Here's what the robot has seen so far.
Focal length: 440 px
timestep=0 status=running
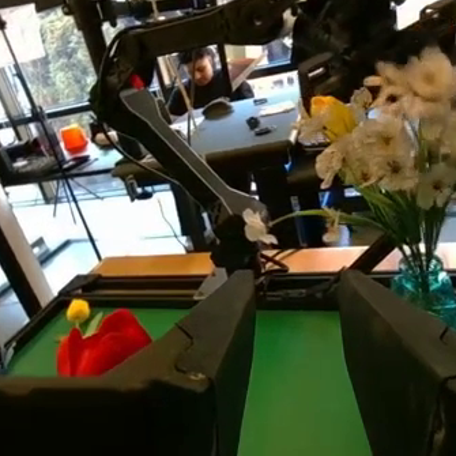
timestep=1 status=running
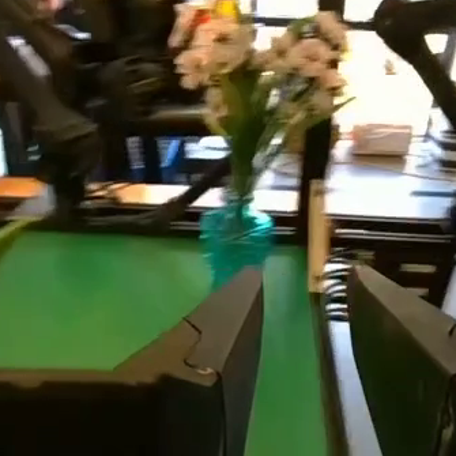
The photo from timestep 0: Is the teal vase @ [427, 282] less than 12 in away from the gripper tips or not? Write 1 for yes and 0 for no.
0
